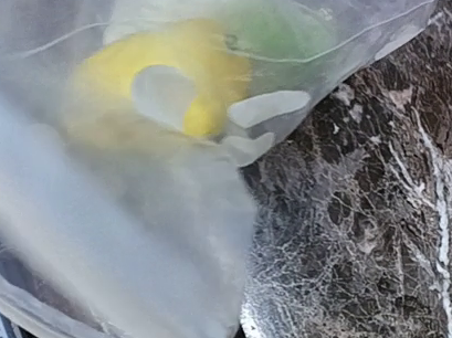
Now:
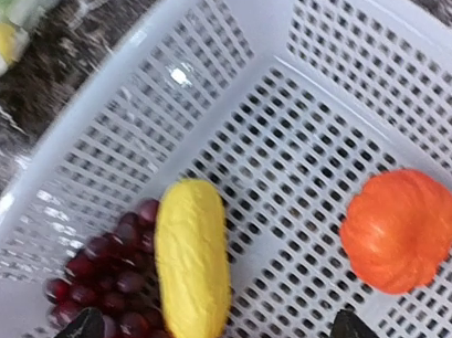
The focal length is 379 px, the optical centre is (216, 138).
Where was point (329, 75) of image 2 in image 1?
out of view
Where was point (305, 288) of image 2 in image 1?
out of view
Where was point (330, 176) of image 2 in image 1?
out of view
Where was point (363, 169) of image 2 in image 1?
out of view
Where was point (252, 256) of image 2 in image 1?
out of view
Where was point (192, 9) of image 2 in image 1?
out of view
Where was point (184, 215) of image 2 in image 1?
out of view
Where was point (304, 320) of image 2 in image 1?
out of view
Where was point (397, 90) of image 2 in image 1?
out of view
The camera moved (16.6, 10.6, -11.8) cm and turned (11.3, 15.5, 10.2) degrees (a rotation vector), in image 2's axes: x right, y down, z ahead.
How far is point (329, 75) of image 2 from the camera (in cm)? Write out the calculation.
In image 1: out of view, so can't triangulate
Depth: about 27.3 cm
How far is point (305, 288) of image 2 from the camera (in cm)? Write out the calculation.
In image 1: out of view, so can't triangulate
Depth: about 26.1 cm
